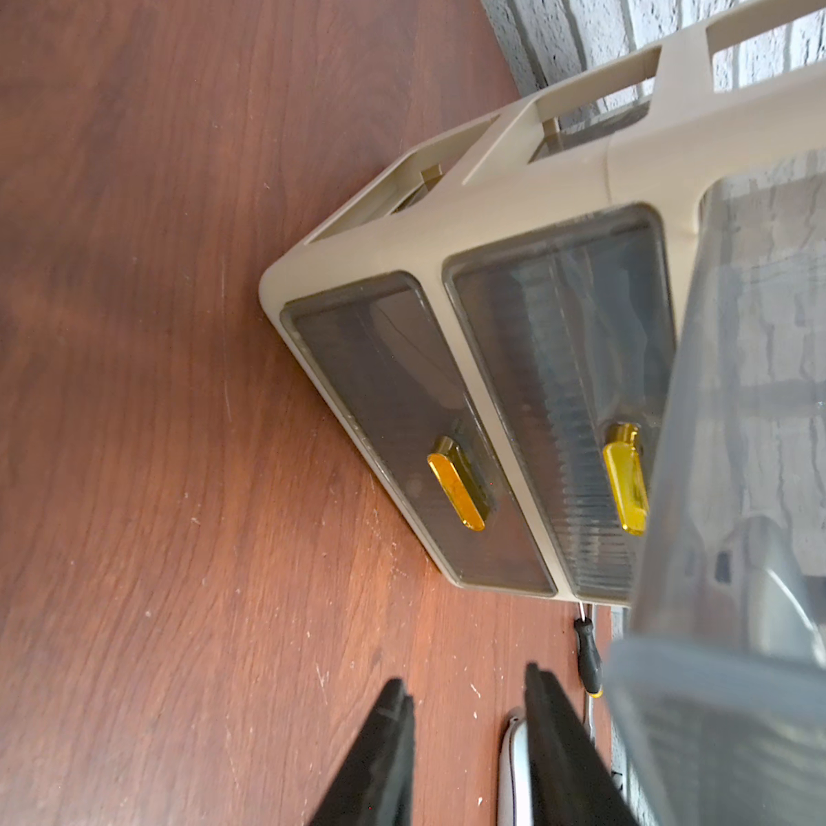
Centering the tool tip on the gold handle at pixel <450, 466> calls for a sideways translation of 1.0 centimetres to the left.
